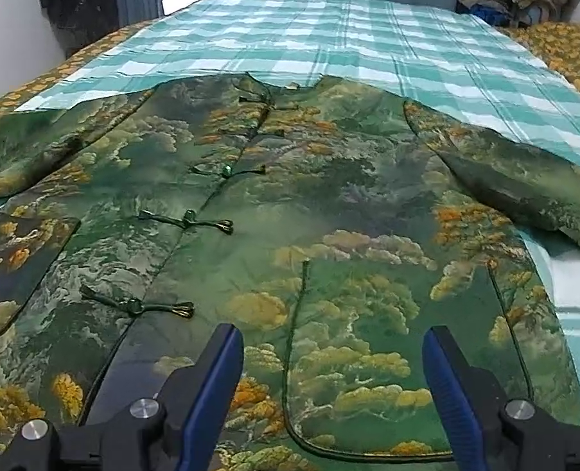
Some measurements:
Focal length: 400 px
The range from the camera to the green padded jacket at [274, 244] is 29.1 centimeters.
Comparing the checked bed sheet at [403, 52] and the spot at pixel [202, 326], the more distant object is the checked bed sheet at [403, 52].
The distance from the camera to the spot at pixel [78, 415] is 17.4 centimeters.
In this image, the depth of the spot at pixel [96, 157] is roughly 43.0 centimeters.
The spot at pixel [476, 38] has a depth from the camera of 111.9 centimeters.
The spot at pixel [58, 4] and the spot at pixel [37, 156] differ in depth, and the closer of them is the spot at pixel [37, 156].
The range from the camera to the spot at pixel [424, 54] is 89.7 centimeters.
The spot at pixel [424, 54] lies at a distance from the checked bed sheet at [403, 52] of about 5.9 centimeters.
